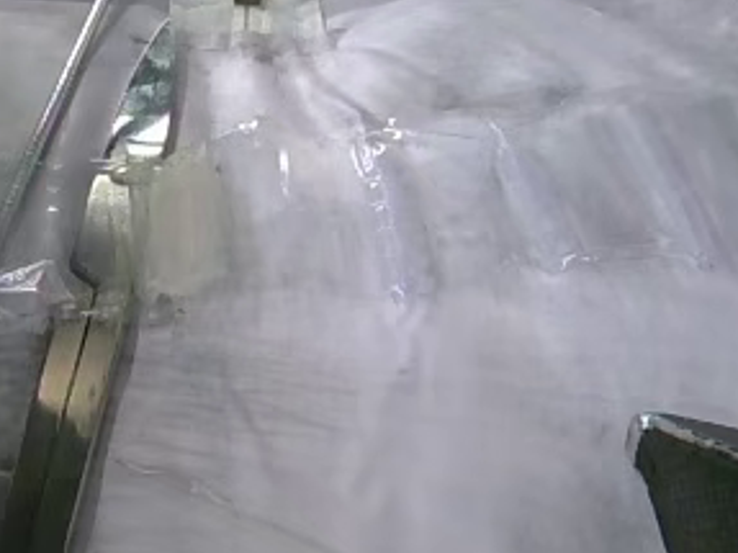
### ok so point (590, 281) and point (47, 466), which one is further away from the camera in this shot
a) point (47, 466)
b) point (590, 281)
b

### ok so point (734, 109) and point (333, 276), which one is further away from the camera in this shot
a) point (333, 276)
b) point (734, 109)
b

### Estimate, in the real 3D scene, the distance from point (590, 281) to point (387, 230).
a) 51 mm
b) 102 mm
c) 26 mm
c

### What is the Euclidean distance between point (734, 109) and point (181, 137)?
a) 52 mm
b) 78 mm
b

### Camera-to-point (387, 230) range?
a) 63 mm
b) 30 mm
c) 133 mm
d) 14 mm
c

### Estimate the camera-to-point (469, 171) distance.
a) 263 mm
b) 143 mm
b

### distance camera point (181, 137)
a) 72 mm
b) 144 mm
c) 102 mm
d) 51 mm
b

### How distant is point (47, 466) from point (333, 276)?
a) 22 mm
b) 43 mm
b

